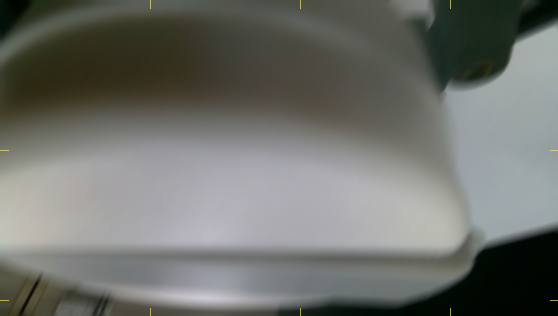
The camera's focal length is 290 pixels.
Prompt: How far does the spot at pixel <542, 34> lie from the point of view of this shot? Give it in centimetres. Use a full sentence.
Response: Along the camera's viewing axis, the spot at pixel <542, 34> is 14.4 centimeters out.

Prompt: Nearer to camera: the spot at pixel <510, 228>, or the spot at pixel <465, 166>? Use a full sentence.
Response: Between the spot at pixel <510, 228> and the spot at pixel <465, 166>, the one more in the foreground is the spot at pixel <465, 166>.

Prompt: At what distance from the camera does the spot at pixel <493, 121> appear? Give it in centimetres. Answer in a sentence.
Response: The distance between the camera and the spot at pixel <493, 121> comes out to 19.3 centimeters.

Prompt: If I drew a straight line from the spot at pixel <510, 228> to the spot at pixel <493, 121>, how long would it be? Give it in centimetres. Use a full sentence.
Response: The Euclidean distance from the spot at pixel <510, 228> to the spot at pixel <493, 121> measures 20.3 centimeters.

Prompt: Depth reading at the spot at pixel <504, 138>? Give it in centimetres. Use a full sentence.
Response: The image puts the spot at pixel <504, 138> at a depth of 20.6 centimeters.

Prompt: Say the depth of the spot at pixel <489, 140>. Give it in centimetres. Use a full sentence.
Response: The image puts the spot at pixel <489, 140> at a depth of 20.7 centimeters.

